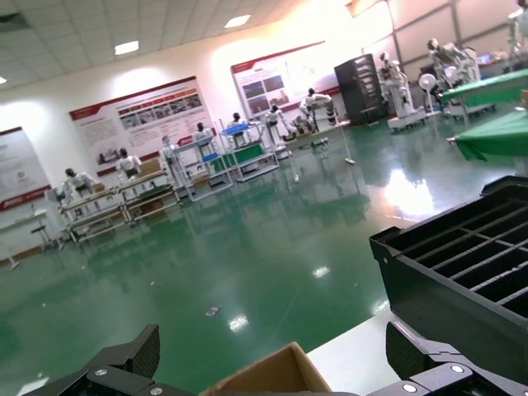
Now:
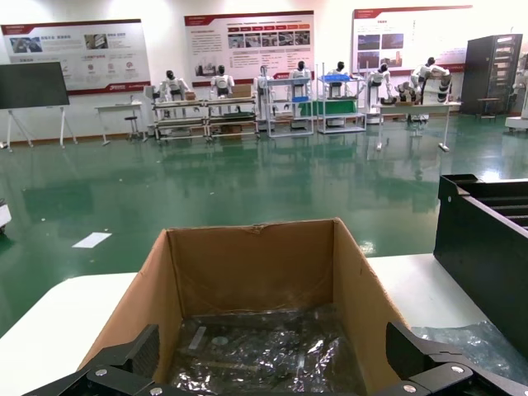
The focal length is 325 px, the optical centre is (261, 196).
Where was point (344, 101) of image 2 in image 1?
[251, 146]
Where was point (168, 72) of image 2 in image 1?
[67, 170]
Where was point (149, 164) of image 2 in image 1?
[74, 273]
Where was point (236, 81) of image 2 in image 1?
[142, 158]
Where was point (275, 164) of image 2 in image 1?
[207, 227]
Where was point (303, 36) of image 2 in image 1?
[193, 100]
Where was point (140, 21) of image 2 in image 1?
[21, 128]
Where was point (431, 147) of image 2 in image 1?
[339, 163]
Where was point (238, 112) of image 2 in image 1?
[154, 188]
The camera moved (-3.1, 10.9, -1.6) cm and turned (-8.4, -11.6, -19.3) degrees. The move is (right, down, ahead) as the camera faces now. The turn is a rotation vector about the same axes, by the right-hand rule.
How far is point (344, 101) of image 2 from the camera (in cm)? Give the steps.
In image 1: (251, 146)
Lens distortion: small
Corrected for the turn = (251, 146) rotated by (8.4, 11.6, 19.3) degrees = (344, 106)
Parallax in y = 106 - 101 = 5 px, too small to triangulate
Depth ≈ 585.0 cm
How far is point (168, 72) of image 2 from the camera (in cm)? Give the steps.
In image 1: (67, 170)
Lens distortion: small
Corrected for the turn = (67, 170) rotated by (8.4, 11.6, 19.3) degrees = (167, 77)
Parallax in y = 77 - 72 = 5 px, too small to triangulate
Depth ≈ 613.6 cm
